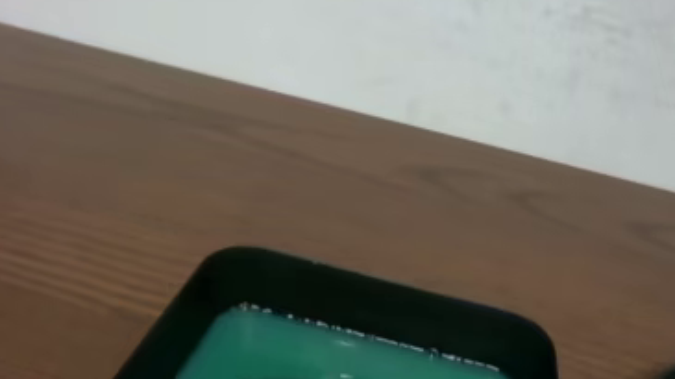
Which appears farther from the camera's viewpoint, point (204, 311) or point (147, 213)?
point (147, 213)

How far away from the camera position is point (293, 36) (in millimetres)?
600

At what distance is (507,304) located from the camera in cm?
38.7

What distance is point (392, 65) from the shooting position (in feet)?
1.931

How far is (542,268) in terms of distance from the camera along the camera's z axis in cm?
42.9

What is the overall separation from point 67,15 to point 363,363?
0.508 m

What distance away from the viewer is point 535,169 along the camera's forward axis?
0.570 metres

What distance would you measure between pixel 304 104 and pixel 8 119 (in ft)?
0.818

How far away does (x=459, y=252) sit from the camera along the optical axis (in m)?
0.431

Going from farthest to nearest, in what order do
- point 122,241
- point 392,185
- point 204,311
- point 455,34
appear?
point 455,34 > point 392,185 > point 122,241 > point 204,311

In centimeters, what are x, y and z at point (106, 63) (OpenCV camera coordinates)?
(-22.2, -12.2, 62.7)

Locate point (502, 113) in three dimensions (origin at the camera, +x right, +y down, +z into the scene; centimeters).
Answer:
(16.4, -7.5, 58.3)

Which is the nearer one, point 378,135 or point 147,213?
point 147,213

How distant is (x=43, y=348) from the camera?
1.022 feet

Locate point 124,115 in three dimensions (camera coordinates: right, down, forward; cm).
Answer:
(-17.6, -6.2, 53.8)

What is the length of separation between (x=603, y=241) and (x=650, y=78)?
0.566 feet

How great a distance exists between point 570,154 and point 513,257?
20.1 centimetres

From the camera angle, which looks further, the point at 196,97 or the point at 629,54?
the point at 196,97

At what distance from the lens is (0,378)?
0.294 meters

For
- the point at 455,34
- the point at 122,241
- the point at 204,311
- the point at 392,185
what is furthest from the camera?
the point at 455,34

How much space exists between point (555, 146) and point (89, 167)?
41.5cm

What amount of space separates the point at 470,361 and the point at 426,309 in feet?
0.135

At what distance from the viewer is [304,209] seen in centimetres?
45.2
